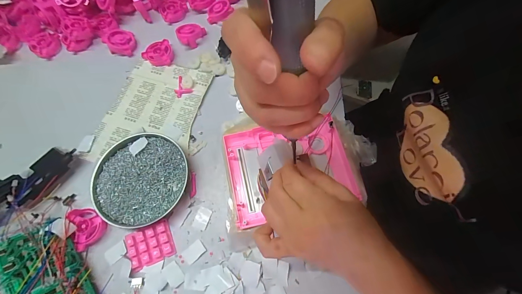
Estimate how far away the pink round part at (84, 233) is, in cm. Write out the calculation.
Edge pixels: (72, 209), (85, 251)
Physical size: about 6.0 cm
Size in the image = sqrt((85 - 72)^2 + (251 - 209)^2) = 44 px
Focal length: about 240 px
Distance from the camera = focal length * physical size / size in the image = 240 * 6.0 / 44 = 32.7 cm
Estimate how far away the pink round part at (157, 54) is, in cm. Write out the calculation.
Edge pixels: (141, 54), (174, 54)
Physical size: about 6.1 cm
Size in the image = 174 - 141 = 33 px
Distance from the camera = focal length * physical size / size in the image = 240 * 6.1 / 33 = 44.4 cm
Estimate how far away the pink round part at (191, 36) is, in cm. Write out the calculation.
Edge pixels: (175, 29), (197, 46)
Physical size: about 5.2 cm
Size in the image = sqrt((197 - 175)^2 + (46 - 29)^2) = 28 px
Distance from the camera = focal length * physical size / size in the image = 240 * 5.2 / 28 = 44.6 cm
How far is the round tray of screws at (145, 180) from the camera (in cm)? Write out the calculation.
Edge pixels: (91, 180), (187, 180)
Physical size: about 14.4 cm
Size in the image = 187 - 91 = 96 px
Distance from the camera = focal length * physical size / size in the image = 240 * 14.4 / 96 = 36.0 cm
